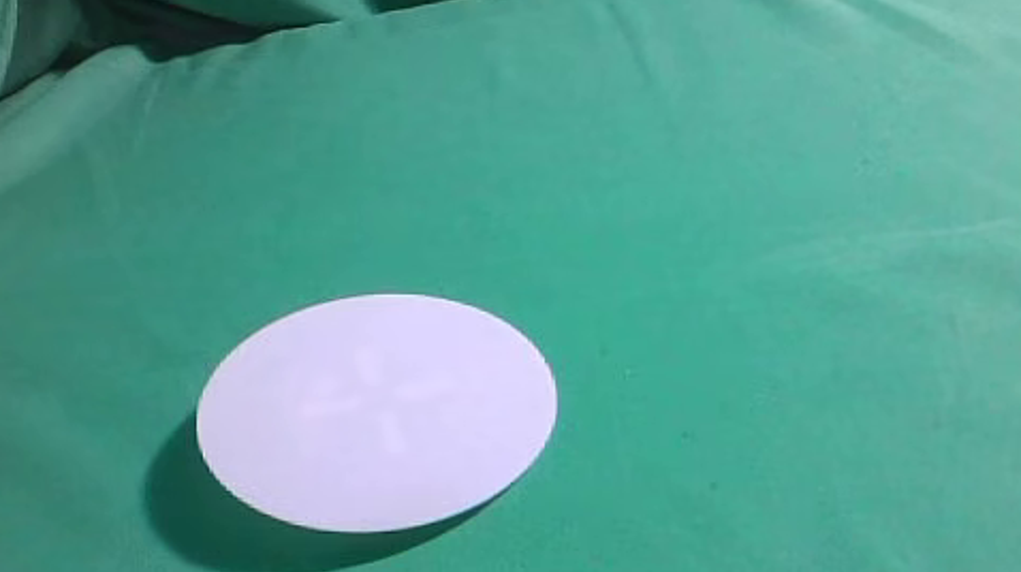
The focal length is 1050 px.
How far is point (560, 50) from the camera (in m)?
0.58
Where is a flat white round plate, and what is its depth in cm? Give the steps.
Location: (374, 410)
Edge pixels: (197, 414), (556, 414)
Size in pixels = 556 - 197 = 359 px
Real size: about 11.8 cm
Distance = focal length * real size / size in pixels = 1050 * 11.8 / 359 = 34.5 cm
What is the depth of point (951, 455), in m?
0.30
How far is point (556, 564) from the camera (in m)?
0.29
